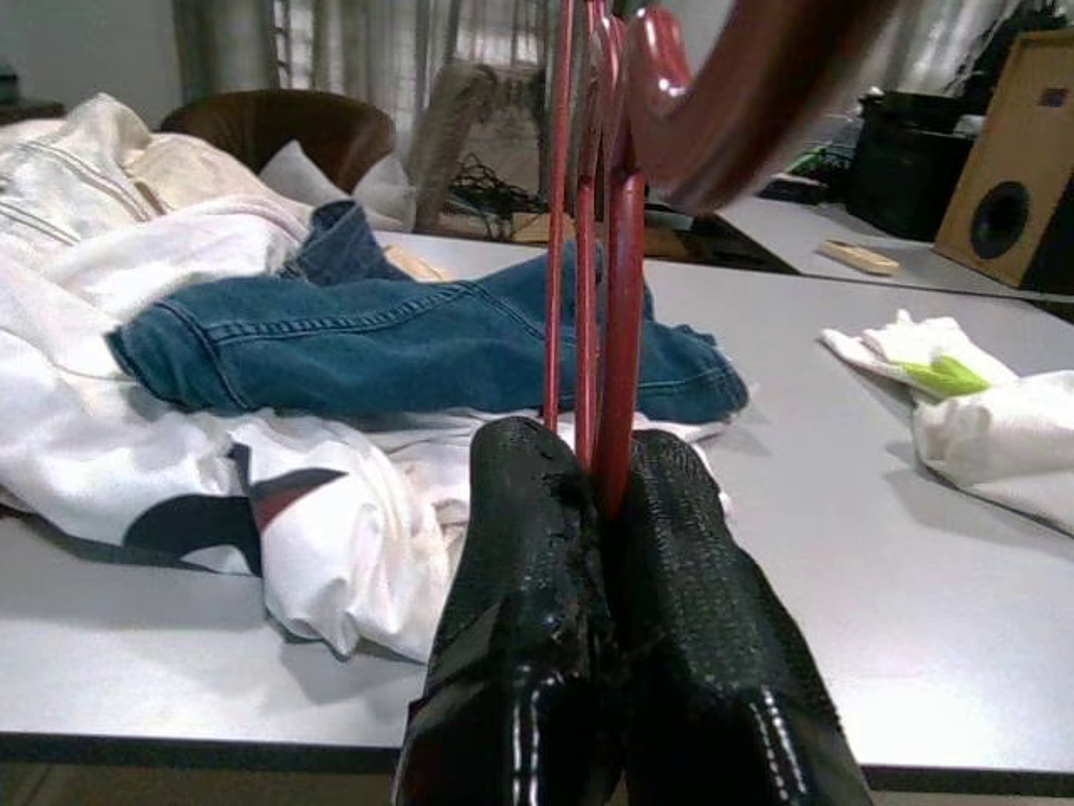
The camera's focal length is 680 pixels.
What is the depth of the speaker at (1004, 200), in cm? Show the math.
True size: about 31.6 cm
Opposite edges: (1004, 68), (1004, 281)
Size in the image = 281 - 68 = 213 px
Depth = focal length * true size / size in the image = 680 * 31.6 / 213 = 100.9 cm
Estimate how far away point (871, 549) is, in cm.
37.7
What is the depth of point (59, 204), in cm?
40.7
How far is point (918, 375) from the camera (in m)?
0.554
